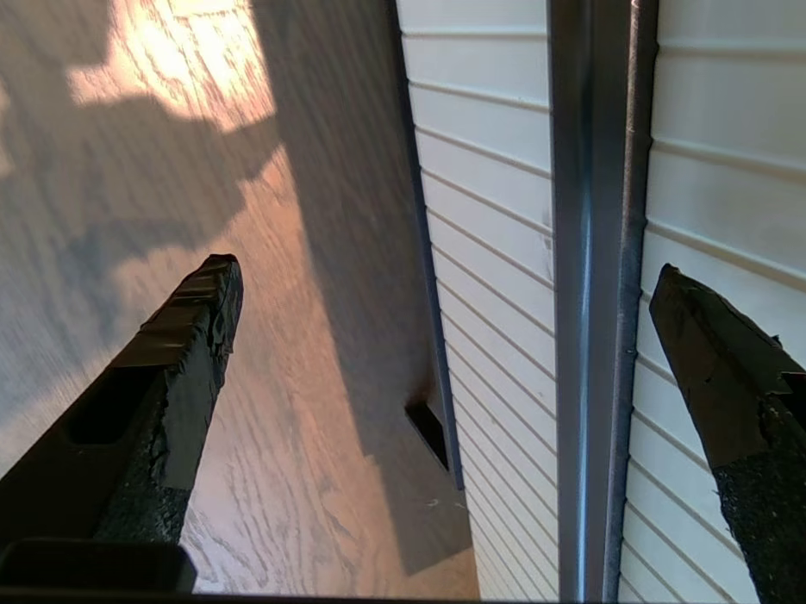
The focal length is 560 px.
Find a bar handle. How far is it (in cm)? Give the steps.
Position in the image: (594, 302)
Edge pixels: (555, 301), (639, 299)
Span in the image = √((639 - 555)² + (301 - 299)²) = 84 px
True span ≈ 2.5 cm
Distance = focal length × true span / span in the image = 560 × 2.5 / 84 = 16.7 cm
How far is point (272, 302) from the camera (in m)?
0.411
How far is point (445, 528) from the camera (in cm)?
59.3
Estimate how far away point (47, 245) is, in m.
0.337
